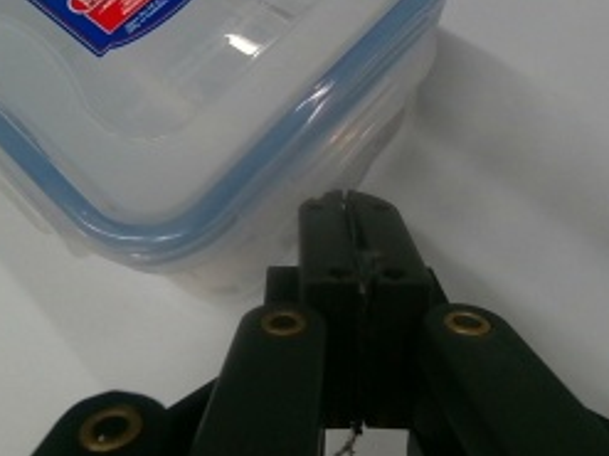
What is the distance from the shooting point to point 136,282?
0.140 metres

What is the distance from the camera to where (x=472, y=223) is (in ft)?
0.435

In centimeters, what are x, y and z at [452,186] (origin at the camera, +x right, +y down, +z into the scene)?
(3.8, -1.1, 13.7)

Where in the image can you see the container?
(151,67)

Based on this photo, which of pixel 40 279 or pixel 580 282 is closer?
pixel 580 282

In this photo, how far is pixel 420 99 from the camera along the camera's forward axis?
0.149 metres

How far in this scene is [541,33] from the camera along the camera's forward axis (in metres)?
0.152

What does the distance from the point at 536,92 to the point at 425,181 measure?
0.040 m

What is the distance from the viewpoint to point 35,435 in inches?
5.01

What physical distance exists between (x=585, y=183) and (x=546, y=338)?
0.134 ft

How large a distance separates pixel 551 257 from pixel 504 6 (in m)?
0.079

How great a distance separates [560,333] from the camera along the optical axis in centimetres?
11.9

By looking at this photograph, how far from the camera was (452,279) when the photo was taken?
12.8 centimetres

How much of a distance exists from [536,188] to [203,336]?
9.0 centimetres

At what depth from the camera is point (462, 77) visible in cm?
15.0

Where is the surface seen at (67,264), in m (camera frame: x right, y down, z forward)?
(-0.065, 0.010, 0.145)
